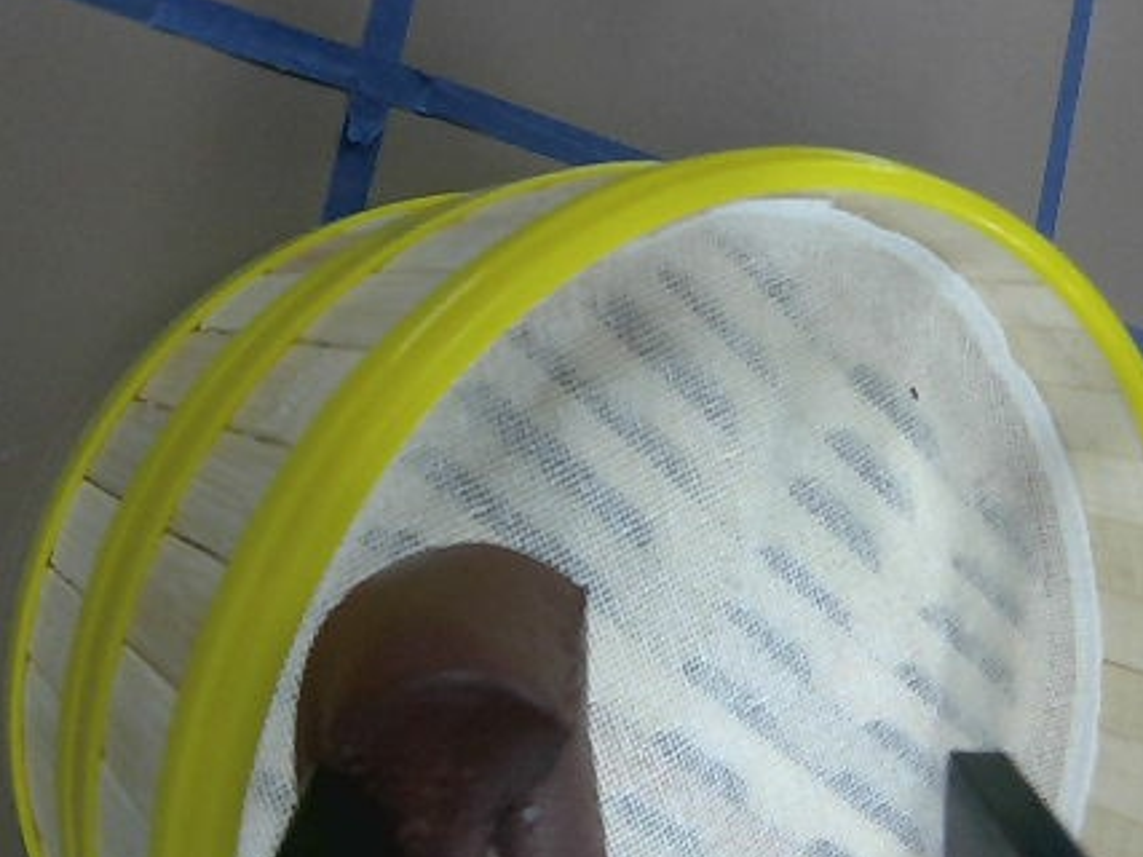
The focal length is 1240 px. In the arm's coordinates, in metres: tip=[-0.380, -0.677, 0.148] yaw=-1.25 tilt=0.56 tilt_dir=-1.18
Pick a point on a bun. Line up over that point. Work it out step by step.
Bun: at (448, 764)
Spot straight below the gripper: (284, 585)
Gap right in the picture ~ -0.031 m, ignoring height (the point only appears right of the landing spot because of the viewpoint)
Gap up in the picture ~ 0.014 m, ignoring height (the point only appears below the landing spot because of the viewpoint)
Picture right, in the arm's axes = (cos(yaw), sin(yaw)) = (cos(-1.25), sin(-1.25)) = (0.315, -0.949)
Picture up, in the arm's axes = (-sin(yaw), cos(yaw)) = (0.949, 0.315)
Move = gap right * picture right + gap up * picture up = -0.031 * (0.315, -0.949) + 0.014 * (0.949, 0.315) = (0.004, 0.034) m
Goal = tip + move = (-0.380, -0.677) + (0.004, 0.034) = (-0.376, -0.643) m
Length of the move = sqrt(0.004**2 + 0.034**2) = 0.034 m
Lined up before the move (within 0.02 m)? 0.034 >= 0.02, so no
